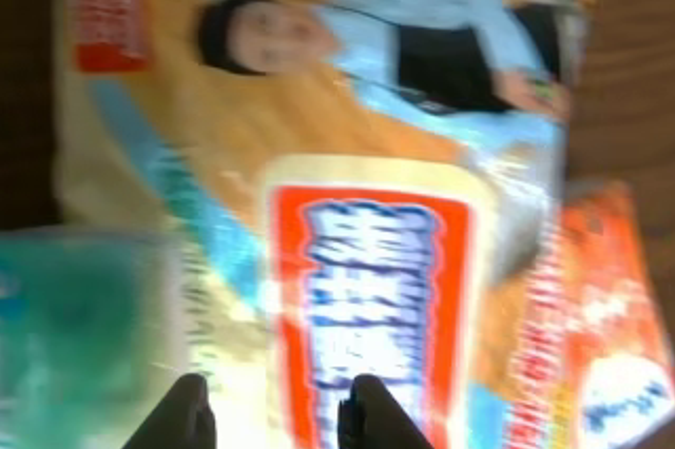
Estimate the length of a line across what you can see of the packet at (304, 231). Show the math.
Real size ≈ 9.9 cm
Edge pixels: (57, 194), (522, 265)
Apparent size = √((522 − 57)² + (265 − 194)²) = 470 px
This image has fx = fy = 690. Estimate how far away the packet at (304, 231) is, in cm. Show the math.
Distance from the camera = focal length × real size ÷ apparent size = 690 × 9.9 ÷ 470 = 14.5 cm
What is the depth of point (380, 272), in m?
0.151
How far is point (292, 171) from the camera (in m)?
0.144
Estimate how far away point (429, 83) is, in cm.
13.3
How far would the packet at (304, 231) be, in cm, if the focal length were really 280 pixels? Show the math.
Distance from the camera = focal length × real size ÷ apparent size = 280 × 9.9 ÷ 470 = 5.9 cm
